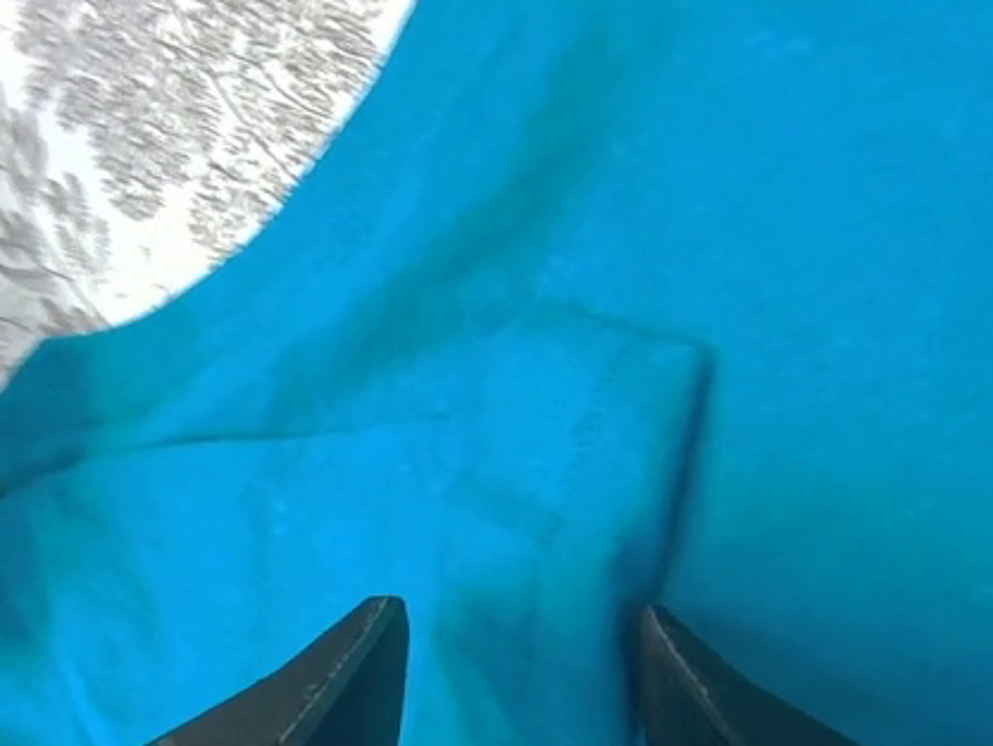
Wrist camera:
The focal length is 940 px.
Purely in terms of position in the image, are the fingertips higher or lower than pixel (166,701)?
Higher
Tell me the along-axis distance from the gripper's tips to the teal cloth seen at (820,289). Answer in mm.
38
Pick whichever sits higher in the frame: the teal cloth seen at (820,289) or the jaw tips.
The teal cloth seen at (820,289)
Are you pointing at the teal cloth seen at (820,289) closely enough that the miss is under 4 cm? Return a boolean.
False
